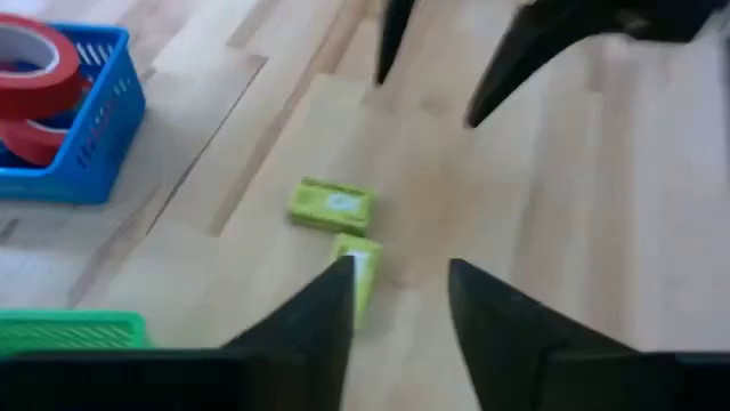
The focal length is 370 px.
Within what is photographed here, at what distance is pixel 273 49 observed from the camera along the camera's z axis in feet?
0.995

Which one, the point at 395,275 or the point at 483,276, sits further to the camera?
the point at 395,275

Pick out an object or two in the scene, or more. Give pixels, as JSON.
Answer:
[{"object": "box", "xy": [362, 274]}]

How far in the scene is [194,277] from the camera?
0.215 metres

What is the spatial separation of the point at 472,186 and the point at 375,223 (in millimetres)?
70

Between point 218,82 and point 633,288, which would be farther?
point 218,82

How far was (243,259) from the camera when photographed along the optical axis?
0.725 ft

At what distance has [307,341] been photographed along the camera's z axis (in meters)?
0.060

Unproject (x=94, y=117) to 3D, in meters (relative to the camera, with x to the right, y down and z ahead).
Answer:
(-0.157, -0.052, 0.209)

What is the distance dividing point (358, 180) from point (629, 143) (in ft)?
0.647

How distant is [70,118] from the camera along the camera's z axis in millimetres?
230

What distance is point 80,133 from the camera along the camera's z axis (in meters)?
0.199

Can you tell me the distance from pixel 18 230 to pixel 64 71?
0.103 metres

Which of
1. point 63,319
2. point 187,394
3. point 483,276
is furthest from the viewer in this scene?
point 63,319

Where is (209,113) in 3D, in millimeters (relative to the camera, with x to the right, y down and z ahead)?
(-117, -70, 271)

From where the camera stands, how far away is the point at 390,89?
11.22 inches

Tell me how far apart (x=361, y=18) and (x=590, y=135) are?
0.210 meters

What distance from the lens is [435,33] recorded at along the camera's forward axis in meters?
0.317
